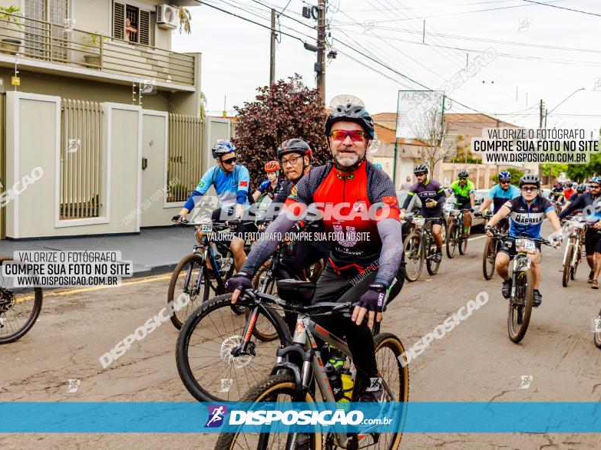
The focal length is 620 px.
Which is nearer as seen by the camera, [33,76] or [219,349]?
[219,349]

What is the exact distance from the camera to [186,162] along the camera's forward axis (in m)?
18.3

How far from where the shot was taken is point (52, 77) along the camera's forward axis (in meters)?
18.7

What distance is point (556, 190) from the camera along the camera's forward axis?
23.1 metres

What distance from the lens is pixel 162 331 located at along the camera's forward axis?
7103mm

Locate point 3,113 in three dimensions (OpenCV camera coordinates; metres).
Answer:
(-6.23, -2.33, 13.04)

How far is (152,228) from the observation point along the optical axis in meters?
16.9

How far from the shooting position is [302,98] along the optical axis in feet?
52.8

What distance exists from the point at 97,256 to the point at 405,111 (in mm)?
26010

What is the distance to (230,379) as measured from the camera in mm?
5205

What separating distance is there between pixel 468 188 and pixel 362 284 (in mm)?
11808

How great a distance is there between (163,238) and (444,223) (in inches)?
261

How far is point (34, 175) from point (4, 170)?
596 mm

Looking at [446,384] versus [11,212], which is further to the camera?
[11,212]

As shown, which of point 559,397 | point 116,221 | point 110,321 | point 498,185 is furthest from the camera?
point 116,221

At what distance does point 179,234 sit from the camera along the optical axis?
1611cm

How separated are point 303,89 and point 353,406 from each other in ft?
44.4

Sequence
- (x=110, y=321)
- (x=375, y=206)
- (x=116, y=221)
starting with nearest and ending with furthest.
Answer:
(x=375, y=206), (x=110, y=321), (x=116, y=221)

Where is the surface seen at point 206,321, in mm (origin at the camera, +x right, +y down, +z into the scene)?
(-692, 715, 4606)

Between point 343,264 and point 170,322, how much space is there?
4.12m

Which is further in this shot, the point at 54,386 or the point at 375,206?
the point at 54,386

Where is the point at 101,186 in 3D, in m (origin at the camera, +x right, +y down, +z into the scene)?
(-4.76, -0.92, 14.92)

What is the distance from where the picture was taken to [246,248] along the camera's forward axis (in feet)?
34.3
